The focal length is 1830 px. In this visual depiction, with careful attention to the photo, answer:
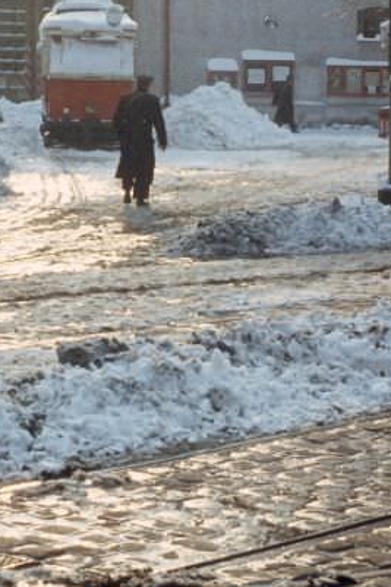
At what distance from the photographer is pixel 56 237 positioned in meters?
21.1

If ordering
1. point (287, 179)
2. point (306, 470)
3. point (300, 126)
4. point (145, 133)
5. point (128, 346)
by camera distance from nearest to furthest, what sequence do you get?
point (306, 470) → point (128, 346) → point (145, 133) → point (287, 179) → point (300, 126)

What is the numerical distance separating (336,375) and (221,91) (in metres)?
37.5

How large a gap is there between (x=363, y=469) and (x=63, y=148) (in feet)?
104

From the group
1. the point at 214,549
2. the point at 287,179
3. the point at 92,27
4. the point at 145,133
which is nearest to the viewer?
the point at 214,549

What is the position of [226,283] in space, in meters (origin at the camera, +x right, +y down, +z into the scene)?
(0.28, -0.09, 16.49)

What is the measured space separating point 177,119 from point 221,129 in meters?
1.17

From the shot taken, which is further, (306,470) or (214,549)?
(306,470)

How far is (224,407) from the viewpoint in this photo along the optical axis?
9839 mm

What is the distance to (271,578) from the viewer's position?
673 centimetres

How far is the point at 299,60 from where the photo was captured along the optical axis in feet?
179

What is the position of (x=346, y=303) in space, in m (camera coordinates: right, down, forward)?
(1.22, 0.08, 14.80)

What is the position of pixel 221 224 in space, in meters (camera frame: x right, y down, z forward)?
(0.28, -0.75, 19.83)

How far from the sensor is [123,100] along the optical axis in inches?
962

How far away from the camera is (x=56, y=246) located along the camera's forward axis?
20.0 metres

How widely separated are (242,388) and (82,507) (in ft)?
7.86

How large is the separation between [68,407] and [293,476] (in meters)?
1.45

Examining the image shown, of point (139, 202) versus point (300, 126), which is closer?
point (139, 202)

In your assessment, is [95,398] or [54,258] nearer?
[95,398]

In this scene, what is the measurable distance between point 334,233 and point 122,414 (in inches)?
436

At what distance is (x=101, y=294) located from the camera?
15468 mm

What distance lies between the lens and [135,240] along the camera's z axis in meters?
20.7

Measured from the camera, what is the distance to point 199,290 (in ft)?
51.9
